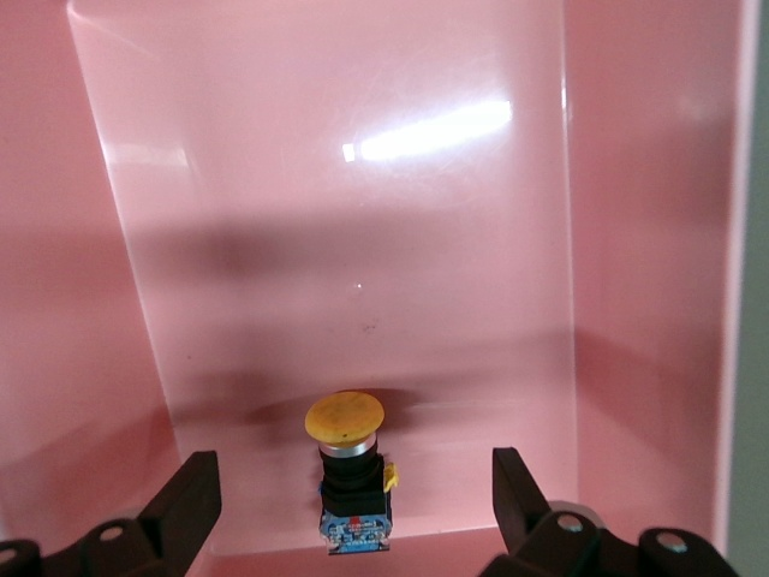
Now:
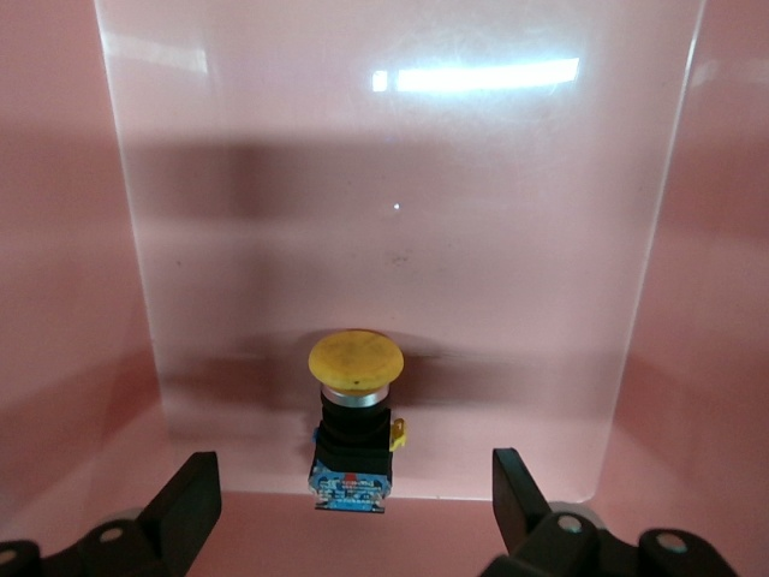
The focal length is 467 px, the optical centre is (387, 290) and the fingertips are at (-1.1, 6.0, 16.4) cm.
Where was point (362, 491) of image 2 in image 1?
[366, 531]
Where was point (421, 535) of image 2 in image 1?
[426, 567]
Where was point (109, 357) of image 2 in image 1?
[131, 420]
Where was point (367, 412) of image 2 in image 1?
[360, 459]
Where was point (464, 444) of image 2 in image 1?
[454, 477]
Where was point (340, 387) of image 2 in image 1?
[332, 441]
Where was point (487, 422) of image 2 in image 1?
[469, 454]
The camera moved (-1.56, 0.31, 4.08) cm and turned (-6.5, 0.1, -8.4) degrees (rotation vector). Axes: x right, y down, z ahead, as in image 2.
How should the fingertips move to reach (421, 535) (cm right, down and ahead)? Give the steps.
In image 1: (426, 567)
Lens distortion: small
With the camera's turn undone = (426, 567) rotated by (6.5, -0.1, 8.4) degrees = (388, 502)
Disparity in x = 388 − 421 = -33 px
Pixels from centre = 388 − 387 = 1 px
Depth = (focal length × move right − pixels from centre × move ahead) ÷ disparity = (467 × (-1.56) − 1 × 4.08) ÷ (-33) = (-728.52 − 4.08) ÷ (-33) = -732.6 ÷ (-33) = 22.2 cm
Right of the camera ≈ 1.6 cm
Down from the camera ≈ 11.8 cm
From the fingertips = (right, down, depth) − fingertips = (1.6, 11.8, 22.2) − (-1.1, 6.0, 16.4) = (2.7, 5.8, 5.8) cm
Is that point where the fingertips would close? no
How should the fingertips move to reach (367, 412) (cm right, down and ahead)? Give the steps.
In image 1: (360, 459)
Lens distortion: small
With the camera's turn undone = (360, 459) rotated by (6.5, -0.1, 8.4) degrees = (340, 396)
Disparity in x = 340 − 367 = -27 px
Pixels from centre = 340 − 387 = -47 px
Depth = (focal length × move right − pixels from centre × move ahead) ÷ disparity = (467 × (-1.56) − (-47) × 4.08) ÷ (-27) = (-728.52 − (-191.76)) ÷ (-27) = -536.76 ÷ (-27) = 19.9 cm
Right of the camera = (x − centre x) × depth ÷ focal length = (367 − 387) × 19.9 ÷ 467 = -0.9 cm
Down from the camera = (y − centre y) × depth ÷ focal length = (412 − 290) × 19.9 ÷ 467 = 5.2 cm
From the fingertips = (right, down, depth) − fingertips = (-0.9, 5.2, 19.9) − (-1.1, 6.0, 16.4) = (0.2, -0.8, 3.5) cm
Is that point where the fingertips would close? no
